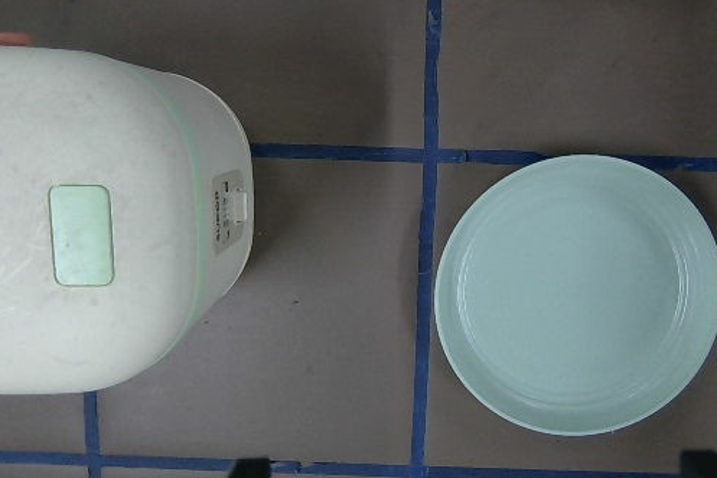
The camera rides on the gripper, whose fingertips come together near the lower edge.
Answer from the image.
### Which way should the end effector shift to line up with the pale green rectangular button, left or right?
left

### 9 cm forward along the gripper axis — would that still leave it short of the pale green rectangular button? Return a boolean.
true

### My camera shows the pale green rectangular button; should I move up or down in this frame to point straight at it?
up

